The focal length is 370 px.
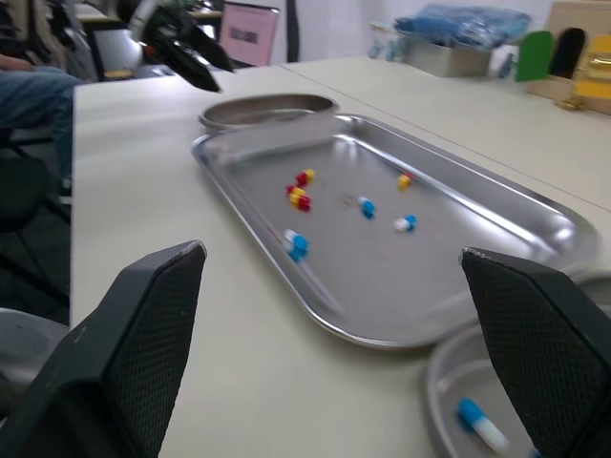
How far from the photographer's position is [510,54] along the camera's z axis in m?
0.666

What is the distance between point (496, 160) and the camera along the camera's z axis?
1.254ft

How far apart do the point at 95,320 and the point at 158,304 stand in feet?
0.036

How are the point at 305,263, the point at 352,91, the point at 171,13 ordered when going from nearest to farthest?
the point at 305,263, the point at 171,13, the point at 352,91

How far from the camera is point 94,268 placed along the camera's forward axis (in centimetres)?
25.1

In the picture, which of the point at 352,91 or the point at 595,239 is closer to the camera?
the point at 595,239

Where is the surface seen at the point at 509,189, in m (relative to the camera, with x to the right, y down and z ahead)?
(0.155, -0.033, 0.280)

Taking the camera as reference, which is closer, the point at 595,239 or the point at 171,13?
the point at 595,239

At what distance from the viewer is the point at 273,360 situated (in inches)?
7.38

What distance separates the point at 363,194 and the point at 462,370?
0.609 feet

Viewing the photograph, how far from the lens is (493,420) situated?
0.516 feet

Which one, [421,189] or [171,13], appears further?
[171,13]

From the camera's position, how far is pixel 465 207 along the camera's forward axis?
12.05 inches

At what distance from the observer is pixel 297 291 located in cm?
19.3

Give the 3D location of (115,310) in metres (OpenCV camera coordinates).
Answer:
(-0.033, 0.013, 0.064)

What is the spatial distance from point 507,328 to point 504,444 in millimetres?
100

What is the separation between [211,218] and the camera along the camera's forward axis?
0.978ft

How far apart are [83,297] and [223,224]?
107 millimetres

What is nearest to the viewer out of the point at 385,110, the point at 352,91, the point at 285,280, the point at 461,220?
the point at 285,280

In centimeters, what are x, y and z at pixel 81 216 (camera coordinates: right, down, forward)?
(-18.8, -1.4, 30.7)

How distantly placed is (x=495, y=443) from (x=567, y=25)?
0.609 meters

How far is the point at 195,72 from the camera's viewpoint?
42.1 cm

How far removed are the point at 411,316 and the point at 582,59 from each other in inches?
19.81
